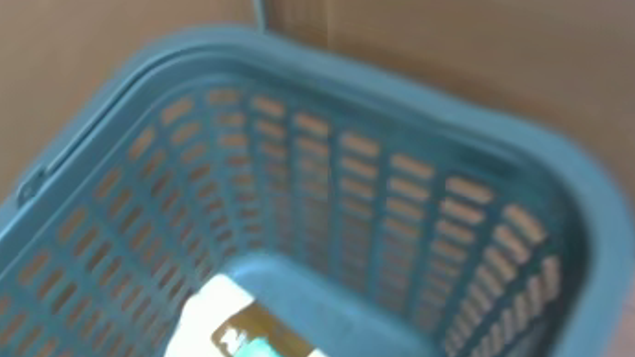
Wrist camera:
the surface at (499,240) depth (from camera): 37.3 cm
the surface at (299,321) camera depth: 53.9 cm
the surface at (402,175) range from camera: 38.3 cm
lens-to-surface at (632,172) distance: 55.2 cm
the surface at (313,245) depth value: 51.5 cm
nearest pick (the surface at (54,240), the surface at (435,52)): the surface at (54,240)
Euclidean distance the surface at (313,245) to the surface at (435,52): 22.4 cm
